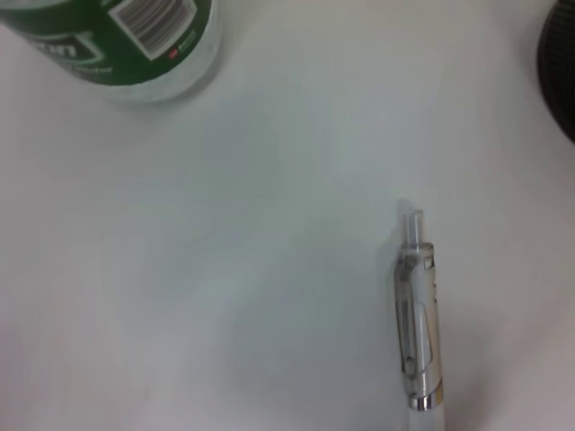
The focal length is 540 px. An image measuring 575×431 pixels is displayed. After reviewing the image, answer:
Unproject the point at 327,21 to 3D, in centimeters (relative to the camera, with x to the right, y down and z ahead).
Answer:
(1.2, -7.1, 19.8)

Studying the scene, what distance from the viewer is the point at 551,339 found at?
184mm

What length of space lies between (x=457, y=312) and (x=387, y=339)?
0.026m

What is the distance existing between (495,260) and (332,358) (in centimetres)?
6.5

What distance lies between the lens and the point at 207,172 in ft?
0.643

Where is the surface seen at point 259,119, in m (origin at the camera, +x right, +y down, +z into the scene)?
(-0.012, -0.035, 0.196)

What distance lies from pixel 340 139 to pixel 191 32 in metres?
0.063

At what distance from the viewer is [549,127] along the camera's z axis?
0.625ft

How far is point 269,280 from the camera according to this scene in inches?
7.53

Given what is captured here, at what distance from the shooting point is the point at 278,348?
7.45 inches

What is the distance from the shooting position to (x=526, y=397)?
18.3 cm

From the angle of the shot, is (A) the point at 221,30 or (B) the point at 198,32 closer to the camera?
(B) the point at 198,32

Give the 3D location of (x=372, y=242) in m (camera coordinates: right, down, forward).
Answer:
(0.028, 0.009, 0.190)

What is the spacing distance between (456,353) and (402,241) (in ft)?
0.136

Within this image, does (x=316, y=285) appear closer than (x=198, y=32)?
No

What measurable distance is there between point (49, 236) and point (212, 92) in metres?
0.078

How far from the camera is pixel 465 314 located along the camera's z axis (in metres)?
0.186

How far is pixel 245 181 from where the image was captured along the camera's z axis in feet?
0.639

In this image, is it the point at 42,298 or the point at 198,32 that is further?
the point at 42,298

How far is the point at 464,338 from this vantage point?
7.31 inches

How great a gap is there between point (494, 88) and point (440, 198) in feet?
0.142
